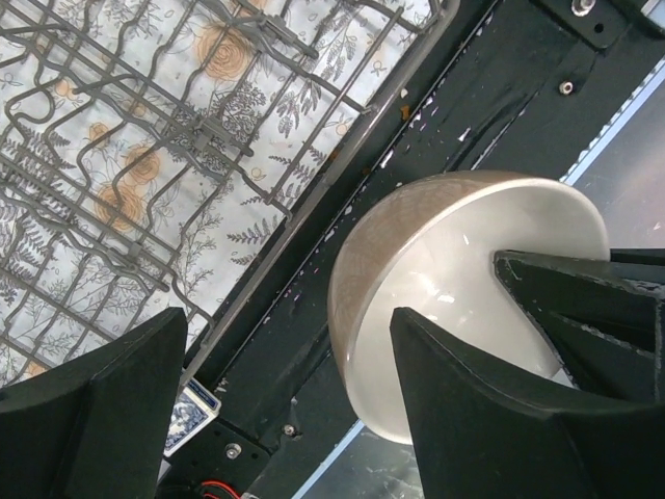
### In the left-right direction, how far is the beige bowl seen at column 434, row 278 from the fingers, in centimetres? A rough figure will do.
Something like 7 centimetres to the right.

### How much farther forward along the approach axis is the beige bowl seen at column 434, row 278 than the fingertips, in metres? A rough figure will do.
About 0.05 metres.

